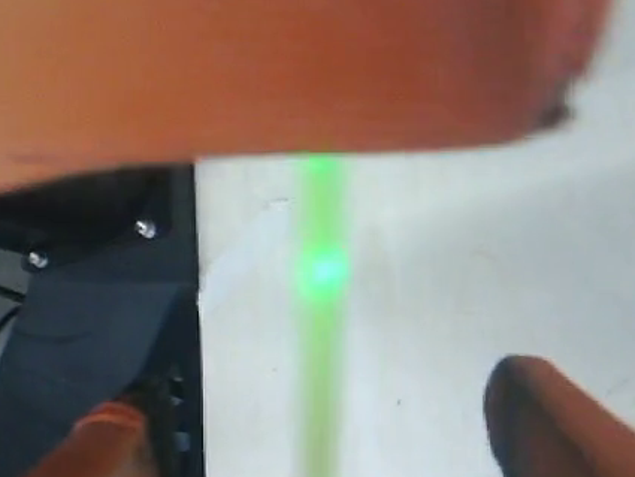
(1) Is the spot at pixel (64, 319) less than 200 millimeters from the camera? Return a boolean.
Solution: False
(2) How far does the spot at pixel (260, 289) lie from the point of view of this shot in millimeters?
Solution: About 360 millimeters
(3) Tell me the distance from the viewpoint to the spot at pixel (88, 262). Give it in millimeters.
Solution: About 394 millimeters
(4) What is the distance between the camera and the spot at pixel (189, 391) in millimeters?
Solution: About 392 millimeters
(5) From the camera, how far is the spot at pixel (625, 32) in millimeters?
Solution: About 311 millimeters
(6) In this photo, does the spot at pixel (194, 254) lie less than 200 millimeters from the point the shot was taken from? Return a boolean.
Solution: False
(7) Is the separation between the spot at pixel (85, 239) and the camera under 700 millimeters? Return a boolean.
Solution: True
